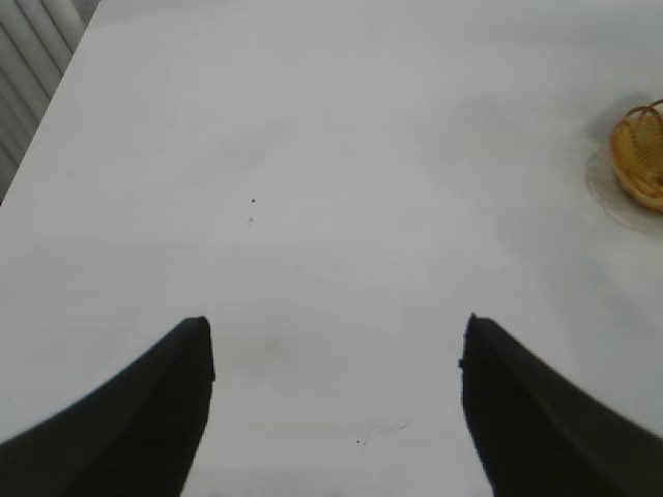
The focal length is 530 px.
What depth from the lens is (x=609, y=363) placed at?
34.4 centimetres

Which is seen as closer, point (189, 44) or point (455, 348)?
point (455, 348)

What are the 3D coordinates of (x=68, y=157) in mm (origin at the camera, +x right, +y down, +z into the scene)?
(-228, -65, 456)

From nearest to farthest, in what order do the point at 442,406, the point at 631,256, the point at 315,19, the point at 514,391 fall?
the point at 514,391
the point at 442,406
the point at 631,256
the point at 315,19

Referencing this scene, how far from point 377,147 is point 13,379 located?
0.317 meters

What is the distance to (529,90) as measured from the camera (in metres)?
0.509

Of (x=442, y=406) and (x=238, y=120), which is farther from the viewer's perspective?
(x=238, y=120)

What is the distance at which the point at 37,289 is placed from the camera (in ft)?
1.250

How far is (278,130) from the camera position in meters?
0.476

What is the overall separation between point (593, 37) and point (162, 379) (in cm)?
59.6

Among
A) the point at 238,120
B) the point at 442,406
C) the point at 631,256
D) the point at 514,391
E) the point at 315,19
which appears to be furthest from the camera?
the point at 315,19

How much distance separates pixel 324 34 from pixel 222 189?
22.8 centimetres

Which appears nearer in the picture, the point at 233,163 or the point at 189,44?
the point at 233,163

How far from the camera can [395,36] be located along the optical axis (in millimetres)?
558

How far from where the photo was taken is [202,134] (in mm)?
474

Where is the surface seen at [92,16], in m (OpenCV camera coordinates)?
(-0.270, -0.241, 0.593)

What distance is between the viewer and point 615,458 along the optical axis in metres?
0.070

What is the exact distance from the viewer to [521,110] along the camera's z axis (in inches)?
19.38

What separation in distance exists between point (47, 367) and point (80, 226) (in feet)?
0.373

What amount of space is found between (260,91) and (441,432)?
1.123ft

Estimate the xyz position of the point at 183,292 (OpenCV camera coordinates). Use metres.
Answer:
(-0.109, 0.041, 0.379)

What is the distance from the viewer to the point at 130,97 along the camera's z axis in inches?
19.80
